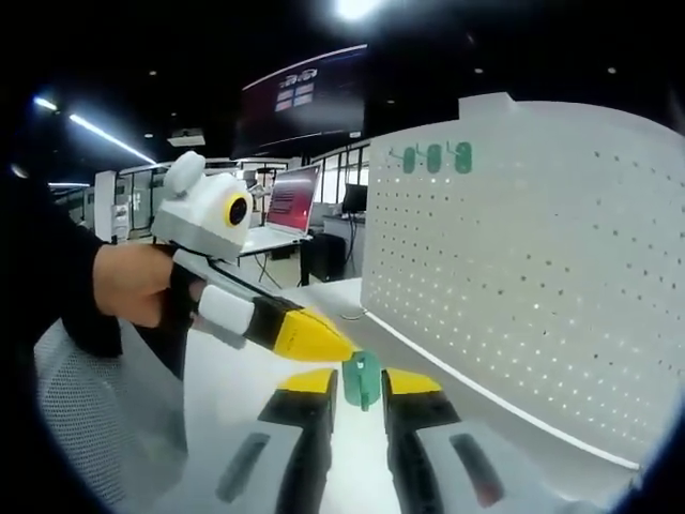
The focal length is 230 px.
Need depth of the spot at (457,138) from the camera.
The camera sees the spot at (457,138) at a depth of 254 millimetres.
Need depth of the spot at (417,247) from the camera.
The camera sees the spot at (417,247) at a depth of 347 millimetres.
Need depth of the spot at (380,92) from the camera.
The camera sees the spot at (380,92) at a depth of 2632 millimetres.
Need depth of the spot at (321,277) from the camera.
The camera sees the spot at (321,277) at a depth of 2720 millimetres.
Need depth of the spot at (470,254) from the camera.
The camera sees the spot at (470,254) at a depth of 270 millimetres.
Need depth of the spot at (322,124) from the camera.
The camera sees the spot at (322,124) at a depth of 577 millimetres.
